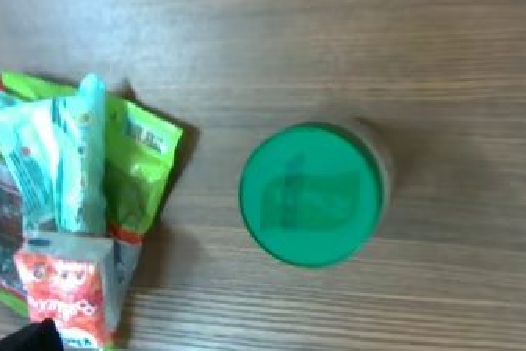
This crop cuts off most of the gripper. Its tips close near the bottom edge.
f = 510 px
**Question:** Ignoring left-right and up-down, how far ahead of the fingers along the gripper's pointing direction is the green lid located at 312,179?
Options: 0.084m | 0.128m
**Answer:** 0.128m

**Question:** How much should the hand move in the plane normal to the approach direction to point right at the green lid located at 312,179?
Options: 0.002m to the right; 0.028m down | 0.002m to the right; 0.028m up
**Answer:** 0.002m to the right; 0.028m down

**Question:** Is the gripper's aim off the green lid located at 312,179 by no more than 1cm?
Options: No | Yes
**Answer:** No

